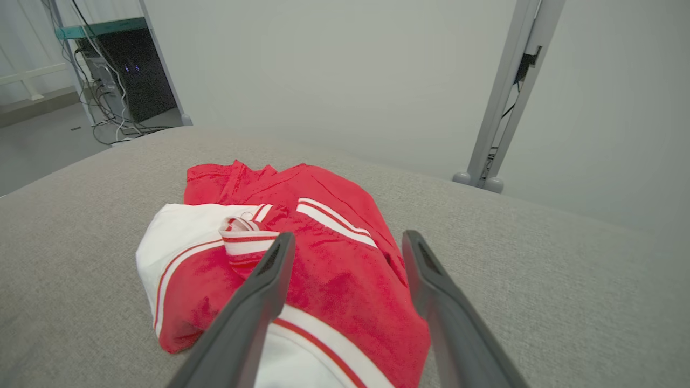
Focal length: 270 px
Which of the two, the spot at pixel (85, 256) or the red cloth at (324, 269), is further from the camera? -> The spot at pixel (85, 256).
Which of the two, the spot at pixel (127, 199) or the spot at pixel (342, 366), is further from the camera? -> The spot at pixel (127, 199).
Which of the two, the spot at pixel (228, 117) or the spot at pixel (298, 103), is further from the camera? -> The spot at pixel (228, 117).
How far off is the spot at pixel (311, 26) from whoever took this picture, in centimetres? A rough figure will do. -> Approx. 55 centimetres.
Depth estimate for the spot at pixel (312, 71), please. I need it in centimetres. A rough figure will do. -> Approx. 61 centimetres.
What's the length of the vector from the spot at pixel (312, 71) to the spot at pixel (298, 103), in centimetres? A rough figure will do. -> Approx. 9 centimetres.
